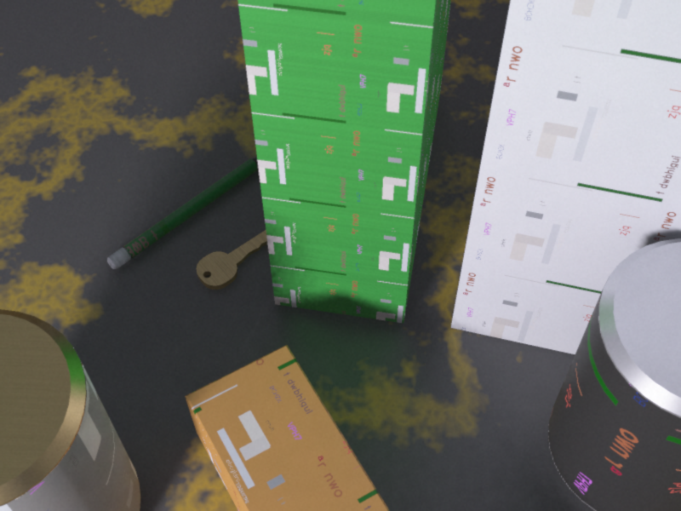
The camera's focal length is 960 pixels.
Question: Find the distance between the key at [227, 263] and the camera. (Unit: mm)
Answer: 470

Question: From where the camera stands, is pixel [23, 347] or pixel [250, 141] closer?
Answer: pixel [23, 347]

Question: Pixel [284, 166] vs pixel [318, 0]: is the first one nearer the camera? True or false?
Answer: False.

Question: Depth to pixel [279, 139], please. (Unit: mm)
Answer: 357

